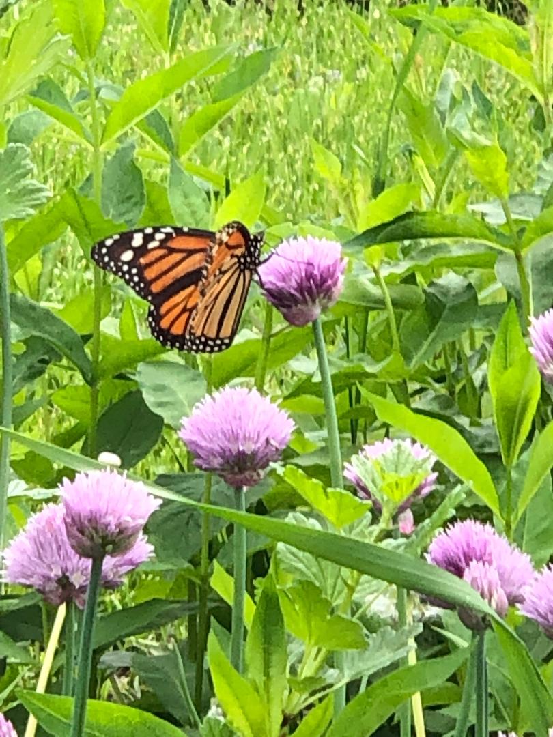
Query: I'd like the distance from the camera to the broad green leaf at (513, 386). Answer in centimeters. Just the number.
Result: 54.7
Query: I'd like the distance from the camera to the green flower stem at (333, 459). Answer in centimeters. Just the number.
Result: 51.9
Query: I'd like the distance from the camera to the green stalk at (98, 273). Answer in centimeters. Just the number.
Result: 71.0
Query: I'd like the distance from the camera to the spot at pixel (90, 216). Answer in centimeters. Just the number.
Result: 67.9
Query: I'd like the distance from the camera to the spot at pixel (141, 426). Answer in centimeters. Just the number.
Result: 69.7
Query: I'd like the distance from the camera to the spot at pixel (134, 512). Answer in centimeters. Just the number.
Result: 45.8
